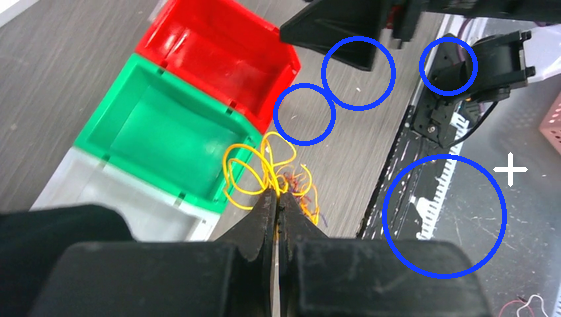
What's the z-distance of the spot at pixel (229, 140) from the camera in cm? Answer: 41.5 centimeters.
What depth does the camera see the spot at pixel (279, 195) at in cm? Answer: 13.5 centimeters.
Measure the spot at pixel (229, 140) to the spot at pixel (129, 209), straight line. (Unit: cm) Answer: 16.3 centimeters.
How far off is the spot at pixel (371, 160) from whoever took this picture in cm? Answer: 48.0 centimeters.
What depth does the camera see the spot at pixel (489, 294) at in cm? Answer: 53.2 centimeters.
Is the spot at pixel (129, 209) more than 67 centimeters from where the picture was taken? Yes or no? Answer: No.
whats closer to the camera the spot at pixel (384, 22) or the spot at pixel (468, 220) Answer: The spot at pixel (384, 22).
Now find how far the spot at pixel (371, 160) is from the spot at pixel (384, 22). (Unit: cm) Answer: 31.5 centimeters.
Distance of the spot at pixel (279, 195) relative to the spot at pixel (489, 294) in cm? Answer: 60.8 centimeters.
